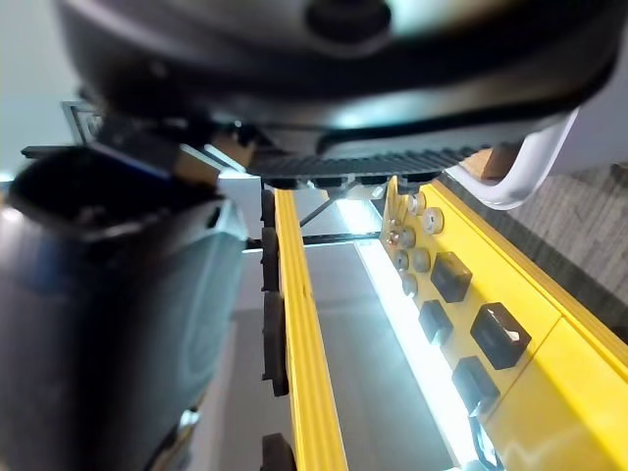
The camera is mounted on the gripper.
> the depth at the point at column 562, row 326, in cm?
That's 57 cm.
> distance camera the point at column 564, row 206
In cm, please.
That's 77 cm.
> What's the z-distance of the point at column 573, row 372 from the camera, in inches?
Around 22 in.
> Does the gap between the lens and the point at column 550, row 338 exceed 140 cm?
no
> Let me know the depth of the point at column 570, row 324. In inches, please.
22 in from the camera.
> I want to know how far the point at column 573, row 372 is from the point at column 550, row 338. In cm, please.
I get 7 cm.
